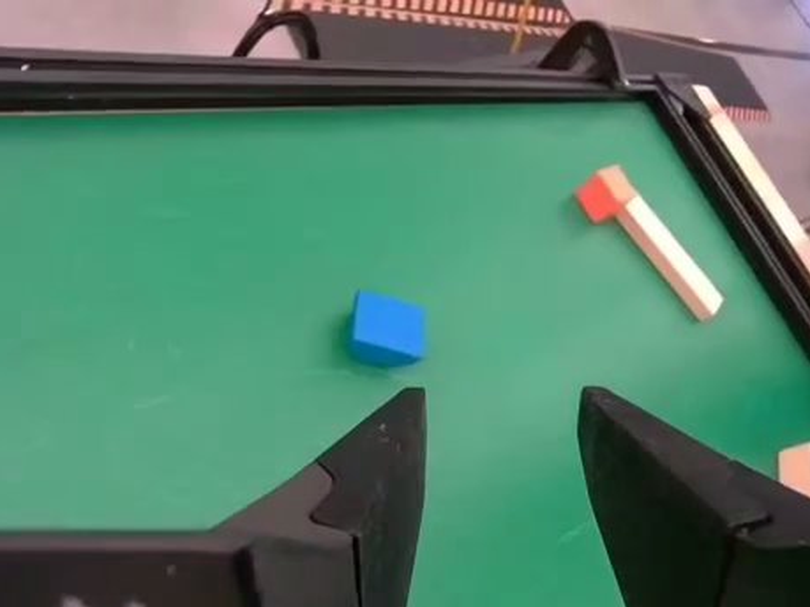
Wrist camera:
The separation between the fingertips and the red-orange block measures 36.8 cm.
